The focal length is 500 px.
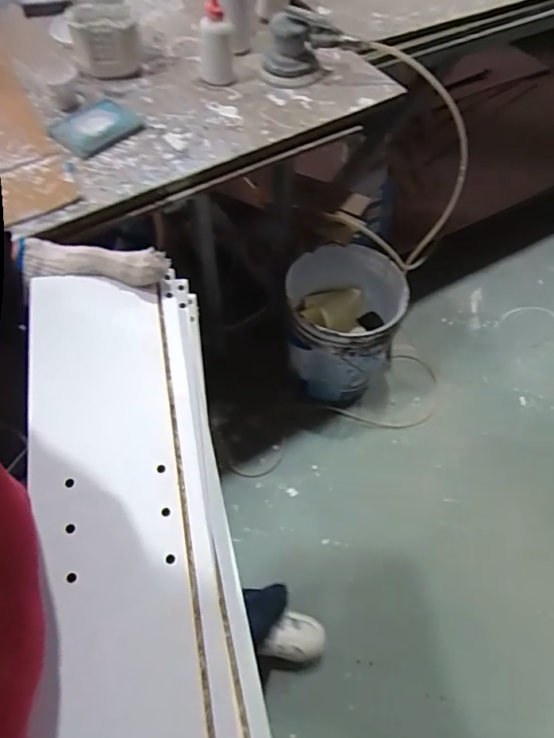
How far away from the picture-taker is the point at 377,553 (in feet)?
4.059

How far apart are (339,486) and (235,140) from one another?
87.9 cm

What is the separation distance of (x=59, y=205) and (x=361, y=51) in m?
0.589

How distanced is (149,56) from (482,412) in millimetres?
1188

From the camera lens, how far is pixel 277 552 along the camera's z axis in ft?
3.967

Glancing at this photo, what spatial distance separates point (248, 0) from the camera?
89.1 cm

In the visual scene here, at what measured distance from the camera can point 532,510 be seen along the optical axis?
1.344 meters

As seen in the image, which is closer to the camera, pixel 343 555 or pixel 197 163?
pixel 197 163

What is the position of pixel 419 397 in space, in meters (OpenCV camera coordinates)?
(0.410, 0.081, 1.436)

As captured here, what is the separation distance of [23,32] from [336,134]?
61.0 centimetres

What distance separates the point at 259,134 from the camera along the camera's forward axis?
785 mm

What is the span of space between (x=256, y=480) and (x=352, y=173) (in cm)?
83.1

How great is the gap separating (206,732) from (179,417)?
0.209 meters

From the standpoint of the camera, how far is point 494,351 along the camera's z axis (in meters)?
1.539

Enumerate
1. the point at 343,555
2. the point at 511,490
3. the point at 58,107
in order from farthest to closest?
1. the point at 511,490
2. the point at 343,555
3. the point at 58,107

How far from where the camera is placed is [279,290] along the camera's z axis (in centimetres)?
135.4

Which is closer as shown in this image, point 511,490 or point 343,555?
point 343,555

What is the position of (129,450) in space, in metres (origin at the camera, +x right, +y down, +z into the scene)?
(-0.109, 0.060, 0.371)

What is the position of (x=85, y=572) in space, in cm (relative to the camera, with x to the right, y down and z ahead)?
(-12.7, 13.5, 33.1)

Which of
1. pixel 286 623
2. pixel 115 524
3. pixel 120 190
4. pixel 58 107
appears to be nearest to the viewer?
pixel 115 524

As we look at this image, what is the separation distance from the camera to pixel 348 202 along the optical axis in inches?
45.21

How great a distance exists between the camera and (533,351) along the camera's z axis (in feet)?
5.060

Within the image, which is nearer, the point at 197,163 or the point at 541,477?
the point at 197,163
